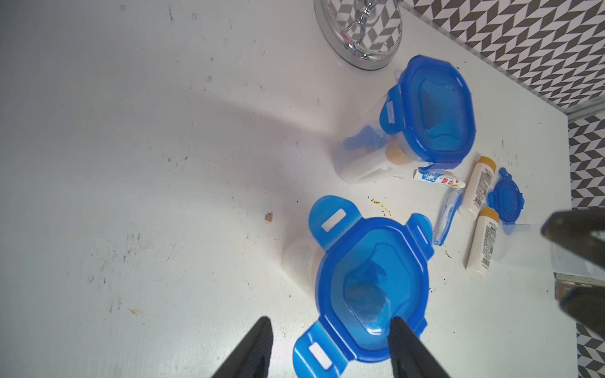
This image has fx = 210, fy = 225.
Q1. How far sideways must you move the gripper to be aligned with the white-blue toothpaste tube? [centimetres] Answer in JSON. Positive means right.
A1. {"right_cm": 20.8}

Q2. For alignment with the lid at (x=427, y=109), would you move the gripper left or right? Answer in JSON.
A2. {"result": "right"}

Q3. In this wrist-cam shot, is the white bottle at (x=480, y=183) right of the fingers? Answer in JSON.
A3. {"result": true}

Q4. From the wrist camera's point of view, how high or low is the lid at (x=427, y=109) relative to the gripper's aim? [centimetres] Answer in JSON. Use signs: + is down.
A4. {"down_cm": -7.4}

Q5. Tell me the distance from the viewpoint to the white-blue toothpaste tube. [centimetres] Answer in JSON.
A5. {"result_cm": 36.2}

Q6. In the direction the fingers point, how far is the lid at (x=427, y=109) ahead of the jaws? [centimetres] Answer in JSON.
A6. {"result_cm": 12.5}

